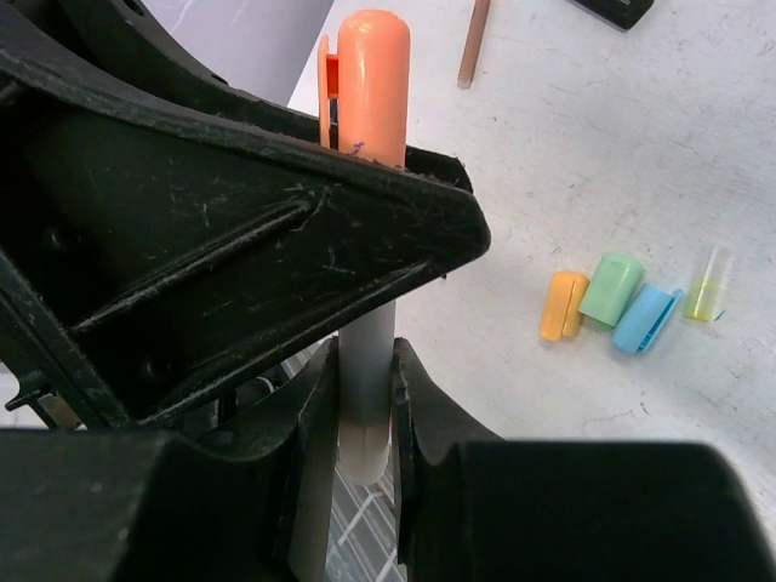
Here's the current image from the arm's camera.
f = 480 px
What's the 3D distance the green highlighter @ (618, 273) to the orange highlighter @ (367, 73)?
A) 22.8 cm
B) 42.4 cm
A

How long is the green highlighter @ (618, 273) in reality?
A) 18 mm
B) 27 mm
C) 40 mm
C

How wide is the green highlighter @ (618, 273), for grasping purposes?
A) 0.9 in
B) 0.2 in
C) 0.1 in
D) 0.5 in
A

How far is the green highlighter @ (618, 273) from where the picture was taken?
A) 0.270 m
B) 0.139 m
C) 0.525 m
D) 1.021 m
A

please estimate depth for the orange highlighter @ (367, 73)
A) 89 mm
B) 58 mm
A

